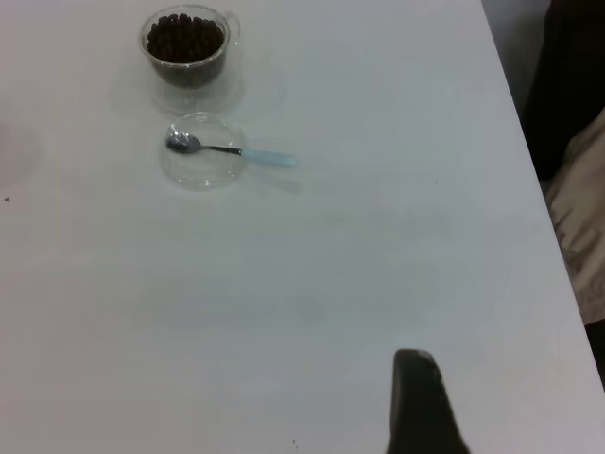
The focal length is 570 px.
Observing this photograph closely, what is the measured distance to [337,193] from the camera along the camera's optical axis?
554 mm

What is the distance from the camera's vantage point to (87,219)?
0.53 metres

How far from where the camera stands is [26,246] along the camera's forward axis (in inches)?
20.33

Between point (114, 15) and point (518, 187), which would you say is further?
point (114, 15)

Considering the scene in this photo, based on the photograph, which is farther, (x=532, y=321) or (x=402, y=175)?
(x=402, y=175)

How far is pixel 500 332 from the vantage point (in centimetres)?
48.7

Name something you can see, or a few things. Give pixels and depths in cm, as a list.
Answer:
- coffee cup (185, 47): 55.5 cm

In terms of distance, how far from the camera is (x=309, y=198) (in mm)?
550

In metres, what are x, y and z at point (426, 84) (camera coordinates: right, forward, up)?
(0.140, 0.628, 0.161)

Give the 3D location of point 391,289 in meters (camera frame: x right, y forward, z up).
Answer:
(0.082, 0.504, -0.050)

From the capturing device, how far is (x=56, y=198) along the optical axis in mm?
543

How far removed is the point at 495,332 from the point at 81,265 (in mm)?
361

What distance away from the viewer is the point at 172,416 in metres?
0.45

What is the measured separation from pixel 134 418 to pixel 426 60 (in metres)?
0.47

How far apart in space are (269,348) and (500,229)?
0.24 m

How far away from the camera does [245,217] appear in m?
0.54

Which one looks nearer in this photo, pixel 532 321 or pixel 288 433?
pixel 288 433

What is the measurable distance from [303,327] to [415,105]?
277mm
